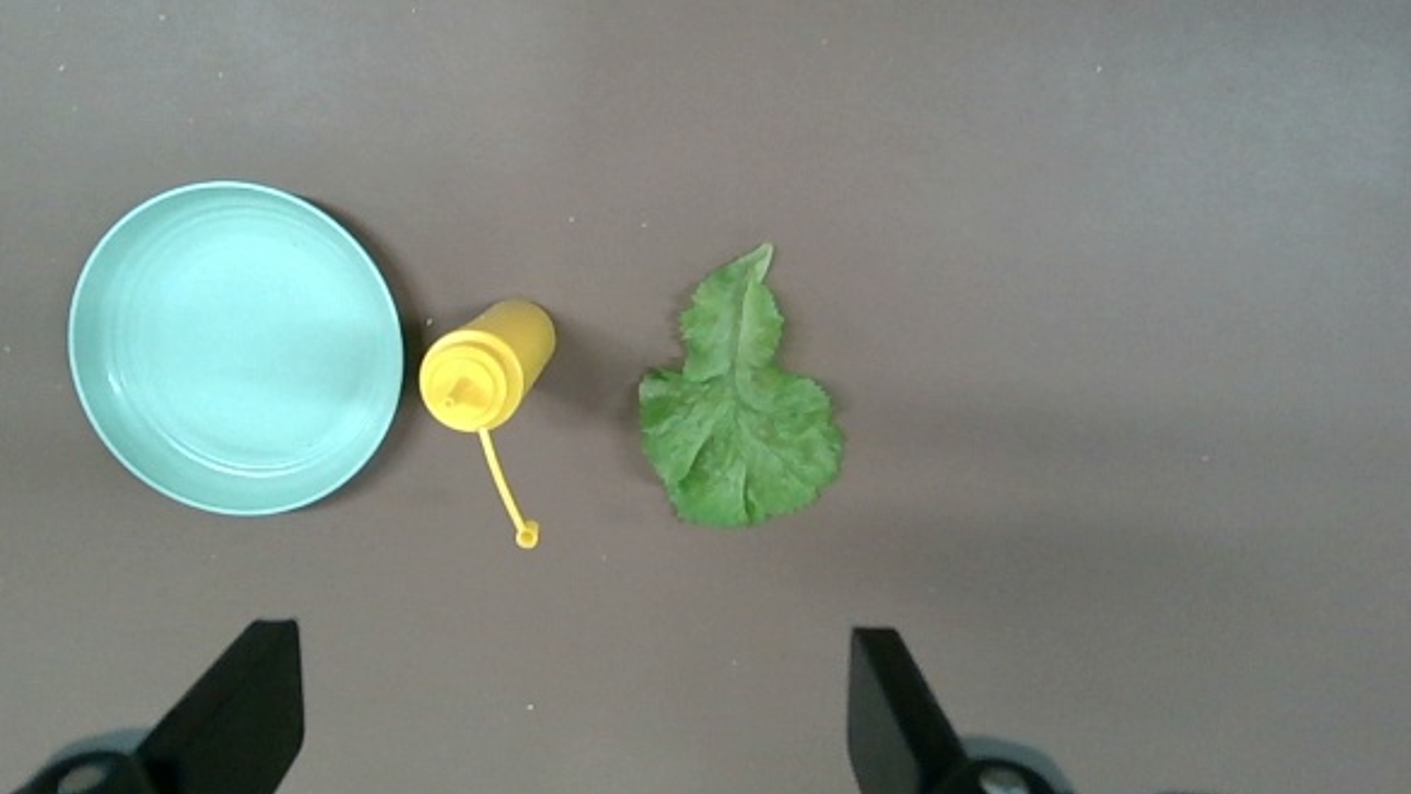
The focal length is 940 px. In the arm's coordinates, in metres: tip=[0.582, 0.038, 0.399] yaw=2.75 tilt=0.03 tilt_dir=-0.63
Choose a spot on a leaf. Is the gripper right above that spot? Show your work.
Leaf: at (744, 438)
Spot straight below the gripper: (640, 335)
Error right in the picture ~ 0.062 m
Error up in the picture ~ -0.061 m
Picture right, in the arm's axes = (cos(yaw), sin(yaw)) = (cos(2.75), sin(2.75)) = (-0.924, 0.382)
Picture up, in the arm's axes = (-sin(yaw), cos(yaw)) = (-0.382, -0.924)
Move = error right * picture right + error up * picture up = 0.062 * (-0.924, 0.382) + (-0.061) * (-0.382, -0.924) = (-0.034, 0.080) m
Goal = tip + move = (0.582, 0.038) + (-0.034, 0.080) = (0.548, 0.118) m
Distance to move = sqrt((-0.034)**2 + 0.080**2) = 0.087 m
Lined up (within 0.02 m)? 0.087 >= 0.02, so no
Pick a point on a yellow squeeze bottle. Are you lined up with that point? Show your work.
Yellow squeeze bottle: at (481, 365)
Spot straight below the gripper: (640, 335)
Error right in the picture ~ -0.066 m
Error up in the picture ~ 0.007 m (measured parallel to the ground, though from here the point appears below the landing spot)
Picture right, in the arm's axes = (cos(yaw), sin(yaw)) = (cos(2.75), sin(2.75)) = (-0.924, 0.382)
Picture up, in the arm's axes = (-sin(yaw), cos(yaw)) = (-0.382, -0.924)
Move = error right * picture right + error up * picture up = -0.066 * (-0.924, 0.382) + 0.007 * (-0.382, -0.924) = (0.058, -0.032) m
Goal = tip + move = (0.582, 0.038) + (0.058, -0.032) = (0.640, 0.006) m
Distance to move = sqrt(0.058**2 + (-0.032)**2) = 0.066 m
Lined up (within 0.02 m)? 0.066 >= 0.02, so no
